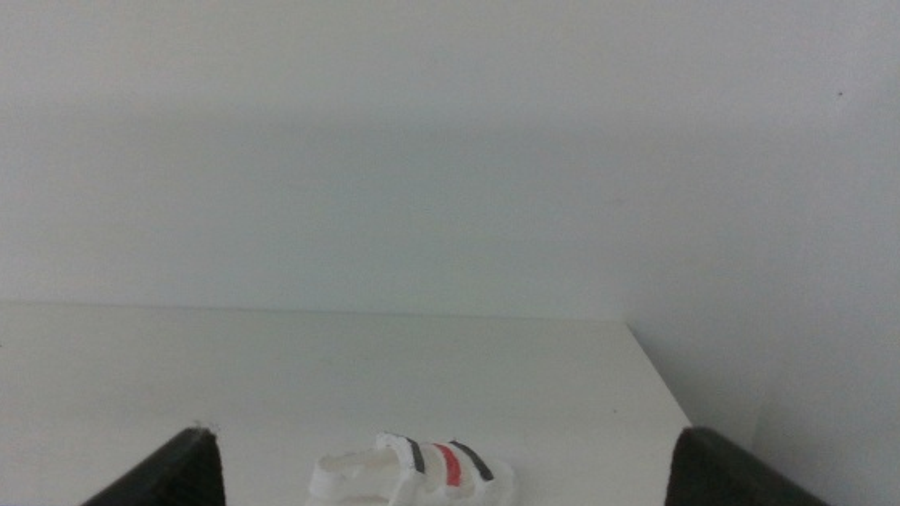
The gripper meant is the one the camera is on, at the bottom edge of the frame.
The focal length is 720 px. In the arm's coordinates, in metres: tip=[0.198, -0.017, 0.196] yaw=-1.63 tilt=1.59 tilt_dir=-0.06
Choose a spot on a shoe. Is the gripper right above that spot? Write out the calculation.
Shoe: at (407, 493)
Going straight down, the gripper lands: below the image
Gap right in the image ≈ -0.002 m
Gap up in the image ≈ 0.233 m
Image right, in the arm's axes = (cos(yaw), sin(yaw)) = (cos(-1.63), sin(-1.63)) = (-0.059, -0.998)
Image up, in the arm's axes = (-sin(yaw), cos(yaw)) = (0.998, -0.059)
Move = gap right × image right + gap up × image up = -0.002 × (-0.059, -0.998) + 0.233 × (0.998, -0.059) = (0.233, -0.012) m
New position = tip + move = (0.198, -0.017) + (0.233, -0.012) = (0.431, -0.029) m
Distance to move = √(0.233² + (-0.012)²) = 0.233 m
Lined up (within 0.02 m)? 0.233 ≥ 0.02, so no
